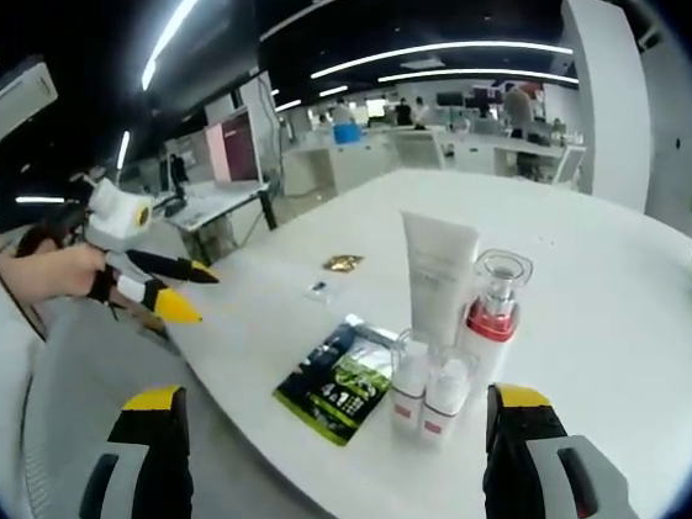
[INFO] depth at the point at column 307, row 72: 4.0m
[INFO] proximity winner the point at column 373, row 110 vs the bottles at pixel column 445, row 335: the bottles at pixel column 445, row 335
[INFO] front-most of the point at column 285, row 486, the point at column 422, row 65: the point at column 285, row 486
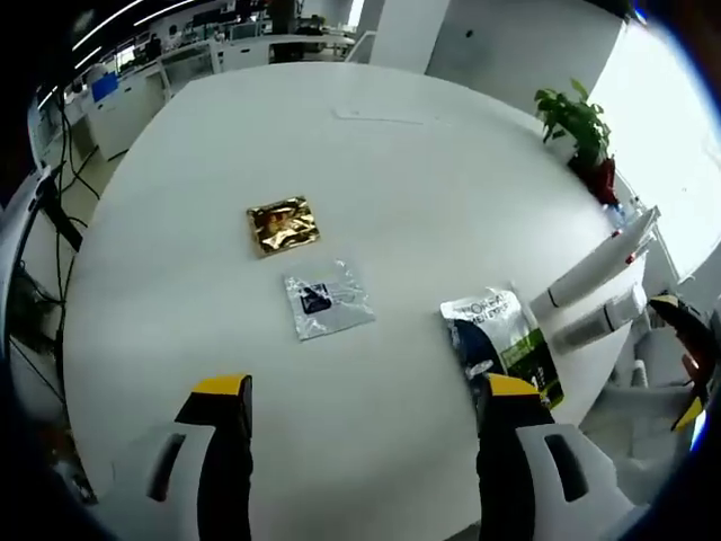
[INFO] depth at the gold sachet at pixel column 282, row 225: 0.2m
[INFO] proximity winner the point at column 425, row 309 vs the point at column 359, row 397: the point at column 359, row 397
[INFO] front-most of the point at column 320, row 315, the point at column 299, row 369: the point at column 299, row 369
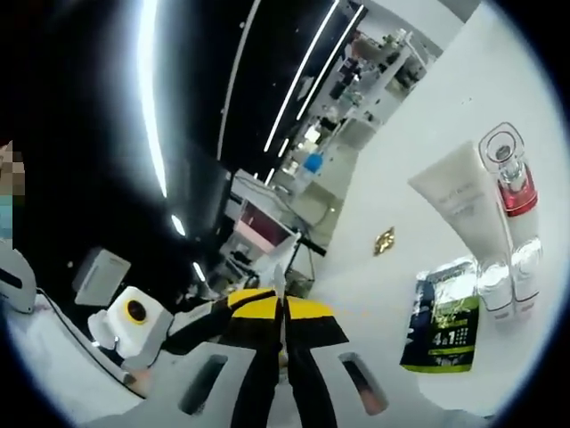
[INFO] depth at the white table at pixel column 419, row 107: 0.5m
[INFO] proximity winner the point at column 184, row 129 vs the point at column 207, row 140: the point at column 184, row 129
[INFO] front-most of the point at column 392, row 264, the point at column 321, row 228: the point at column 392, row 264
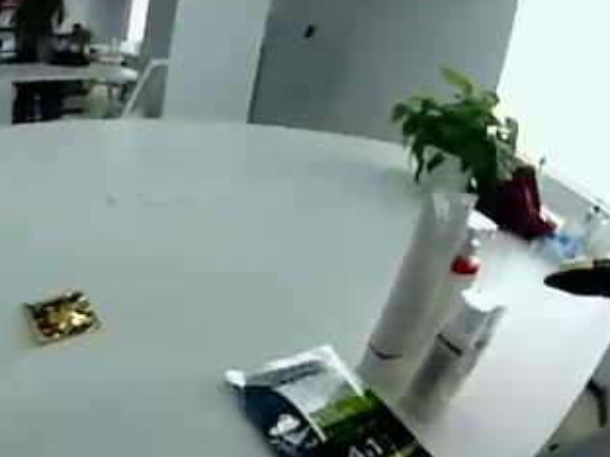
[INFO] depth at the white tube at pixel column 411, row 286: 0.3m
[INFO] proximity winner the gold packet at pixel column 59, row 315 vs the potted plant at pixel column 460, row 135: the gold packet
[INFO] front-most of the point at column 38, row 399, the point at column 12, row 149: the point at column 38, row 399
